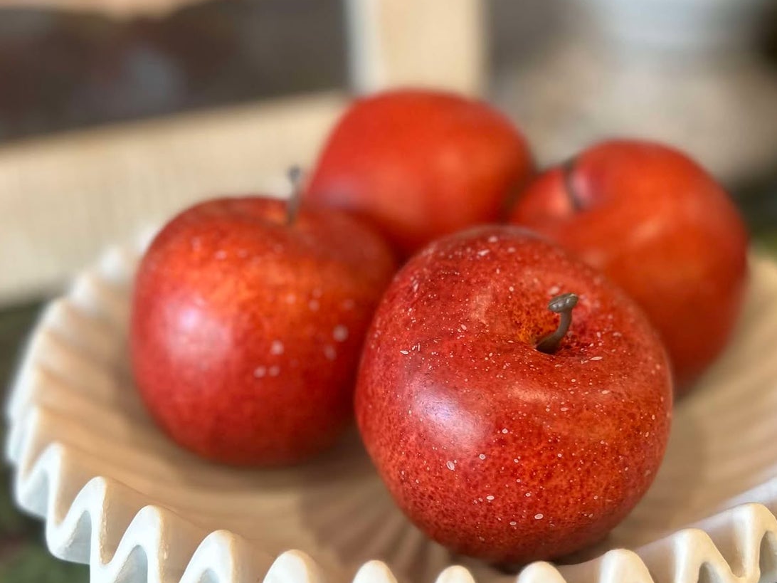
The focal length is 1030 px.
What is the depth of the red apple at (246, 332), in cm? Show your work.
Edge pixels: (262, 196), (262, 467)
Physical size ≈ 8.9 cm
Size in pixels = 467 − 196 = 271 px
Distance = focal length × physical size ÷ size in pixels = 1030 × 8.9 ÷ 271 = 33.8 cm
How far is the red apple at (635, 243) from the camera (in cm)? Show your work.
Edge pixels: (539, 173), (719, 356)
Physical size ≈ 9.3 cm
Size in pixels = √((719 − 539)² + (356 − 173)²) = 257 px
Distance = focal length × physical size ÷ size in pixels = 1030 × 9.3 ÷ 257 = 37.3 cm
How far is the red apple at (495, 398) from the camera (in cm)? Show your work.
Edge pixels: (508, 225), (508, 569)
Physical size ≈ 9.6 cm
Size in pixels = 569 − 225 = 344 px
Distance = focal length × physical size ÷ size in pixels = 1030 × 9.6 ÷ 344 = 28.7 cm
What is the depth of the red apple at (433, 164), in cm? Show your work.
Edge pixels: (343, 113), (502, 221)
Physical size ≈ 7.4 cm
Size in pixels = √((502 − 343)² + (221 − 113)²) = 192 px
Distance = focal length × physical size ÷ size in pixels = 1030 × 7.4 ÷ 192 = 39.7 cm
